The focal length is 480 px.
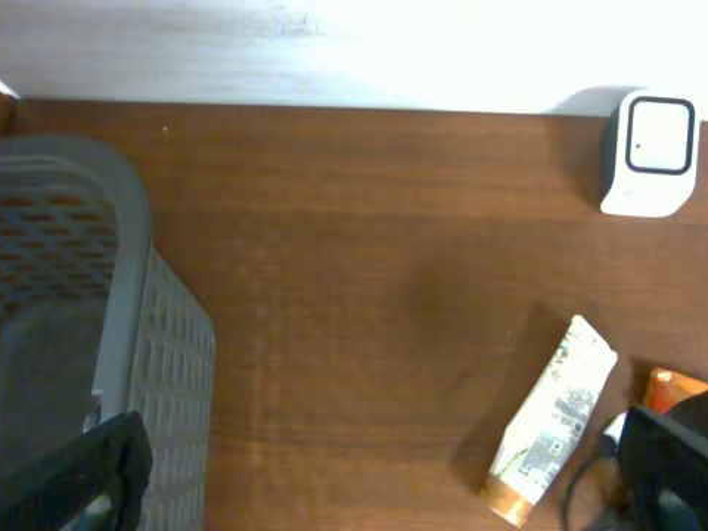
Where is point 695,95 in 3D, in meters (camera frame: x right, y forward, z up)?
(0.420, 0.555, 0.210)

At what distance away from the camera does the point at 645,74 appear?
53.2 centimetres

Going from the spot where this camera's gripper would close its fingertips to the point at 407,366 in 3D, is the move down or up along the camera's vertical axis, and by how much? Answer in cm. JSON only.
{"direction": "down", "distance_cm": 7.7}

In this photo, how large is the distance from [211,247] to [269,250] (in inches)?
2.76

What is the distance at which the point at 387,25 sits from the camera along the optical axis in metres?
0.506

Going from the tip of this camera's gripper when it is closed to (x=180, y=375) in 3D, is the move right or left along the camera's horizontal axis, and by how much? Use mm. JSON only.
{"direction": "left", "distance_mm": 151}

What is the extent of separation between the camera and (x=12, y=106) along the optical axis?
2.226ft

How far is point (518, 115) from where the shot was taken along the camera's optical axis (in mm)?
619

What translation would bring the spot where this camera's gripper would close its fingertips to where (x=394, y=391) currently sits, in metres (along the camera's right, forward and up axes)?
(0.039, 0.424, -0.103)

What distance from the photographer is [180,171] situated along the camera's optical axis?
2.057 feet

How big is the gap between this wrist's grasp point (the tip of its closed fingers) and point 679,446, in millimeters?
51

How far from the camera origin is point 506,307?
53.8cm

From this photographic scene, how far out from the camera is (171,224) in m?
0.604

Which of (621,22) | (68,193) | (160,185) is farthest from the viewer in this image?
(160,185)

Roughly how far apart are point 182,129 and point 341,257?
0.922 feet

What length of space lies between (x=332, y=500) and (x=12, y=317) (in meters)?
0.395

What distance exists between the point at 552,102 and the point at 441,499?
0.490 m

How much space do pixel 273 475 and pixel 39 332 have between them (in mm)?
305

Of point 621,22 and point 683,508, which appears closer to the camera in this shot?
point 683,508

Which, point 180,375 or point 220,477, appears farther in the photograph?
point 220,477

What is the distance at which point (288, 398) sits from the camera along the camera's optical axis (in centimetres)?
52.5

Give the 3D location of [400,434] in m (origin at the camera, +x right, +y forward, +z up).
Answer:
(0.050, 0.504, -0.179)

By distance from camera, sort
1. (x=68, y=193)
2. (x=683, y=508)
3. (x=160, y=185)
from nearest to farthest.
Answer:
(x=683, y=508)
(x=68, y=193)
(x=160, y=185)

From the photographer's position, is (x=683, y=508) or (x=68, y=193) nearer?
(x=683, y=508)

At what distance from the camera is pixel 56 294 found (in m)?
0.538

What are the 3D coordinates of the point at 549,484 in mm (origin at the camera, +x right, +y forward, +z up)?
(201, 476, -226)

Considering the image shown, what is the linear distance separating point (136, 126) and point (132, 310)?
468mm
